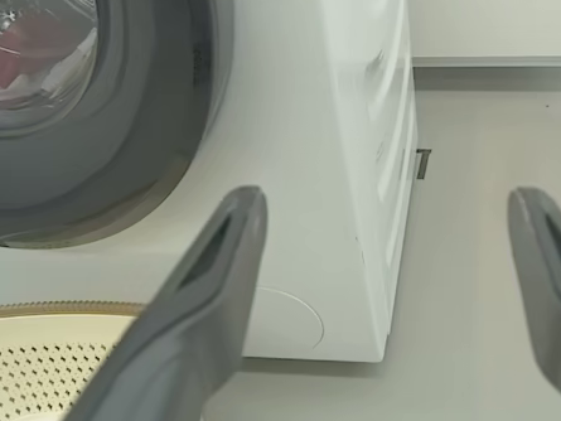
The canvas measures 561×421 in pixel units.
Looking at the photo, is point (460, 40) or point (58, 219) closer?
point (58, 219)

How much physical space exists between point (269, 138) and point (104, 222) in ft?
0.502

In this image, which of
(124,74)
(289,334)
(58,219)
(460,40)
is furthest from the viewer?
(460,40)

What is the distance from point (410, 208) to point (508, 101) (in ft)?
1.131

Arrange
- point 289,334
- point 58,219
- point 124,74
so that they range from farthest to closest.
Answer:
point 289,334 → point 58,219 → point 124,74

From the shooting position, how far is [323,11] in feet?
1.389

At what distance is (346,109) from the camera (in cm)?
47.2

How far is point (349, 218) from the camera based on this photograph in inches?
20.40

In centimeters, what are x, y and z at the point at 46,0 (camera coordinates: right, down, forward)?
(-18.3, -16.6, 50.7)

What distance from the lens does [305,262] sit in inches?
22.21

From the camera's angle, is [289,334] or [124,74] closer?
[124,74]

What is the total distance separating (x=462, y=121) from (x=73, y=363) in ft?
2.307

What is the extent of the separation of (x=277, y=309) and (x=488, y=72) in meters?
0.759

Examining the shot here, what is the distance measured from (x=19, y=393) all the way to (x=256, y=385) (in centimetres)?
24.5

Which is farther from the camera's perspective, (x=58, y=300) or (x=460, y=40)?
(x=460, y=40)

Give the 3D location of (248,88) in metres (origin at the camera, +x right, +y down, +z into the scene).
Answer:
(-0.023, -0.092, 0.468)

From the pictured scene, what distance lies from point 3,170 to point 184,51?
22.9cm

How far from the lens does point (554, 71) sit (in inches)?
43.30

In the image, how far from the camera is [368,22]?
1.820ft

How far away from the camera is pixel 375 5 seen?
0.583 metres

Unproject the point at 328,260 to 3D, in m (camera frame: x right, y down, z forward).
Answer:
(0.043, 0.044, 0.555)

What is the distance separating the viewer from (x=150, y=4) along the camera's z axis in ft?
1.334

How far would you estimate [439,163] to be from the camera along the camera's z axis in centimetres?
93.3
